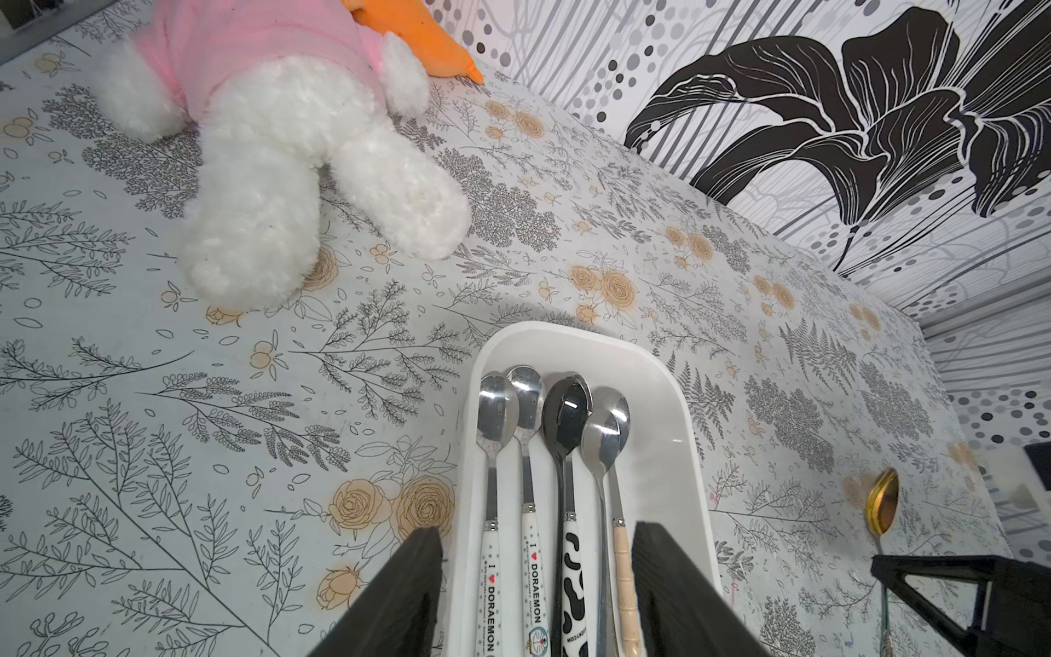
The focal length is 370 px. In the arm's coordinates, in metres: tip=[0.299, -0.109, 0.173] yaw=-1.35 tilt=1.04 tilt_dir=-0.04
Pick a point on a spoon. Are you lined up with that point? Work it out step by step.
Spoon: at (498, 400)
Spot straight below the gripper: (423, 549)
Gap right in the image ≈ 0.033 m
Gap up in the image ≈ 0.084 m
Image right, in the arm's axes = (cos(yaw), sin(yaw)) = (cos(-1.35), sin(-1.35)) = (0.219, -0.976)
Image up, in the arm's axes = (-sin(yaw), cos(yaw)) = (0.976, 0.219)
Move = gap right × image right + gap up × image up = 0.033 × (0.219, -0.976) + 0.084 × (0.976, 0.219) = (0.089, -0.014) m
New position = tip + move = (0.299, -0.109) + (0.089, -0.014) = (0.388, -0.123) m
Length of the move = √(0.089² + (-0.014)²) = 0.090 m
Lined up (within 0.02 m)? 0.090 ≥ 0.02, so no
